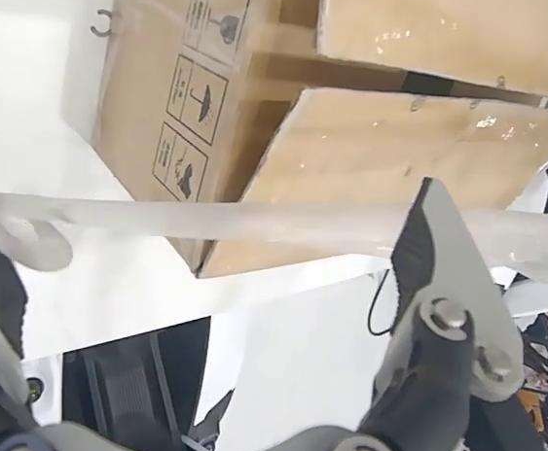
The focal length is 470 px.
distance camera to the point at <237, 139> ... 207 millimetres
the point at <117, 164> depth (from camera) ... 298 millimetres
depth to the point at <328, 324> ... 2161 millimetres
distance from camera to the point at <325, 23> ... 161 millimetres
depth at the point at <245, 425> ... 2136 millimetres
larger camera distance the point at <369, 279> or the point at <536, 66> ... the point at <369, 279>
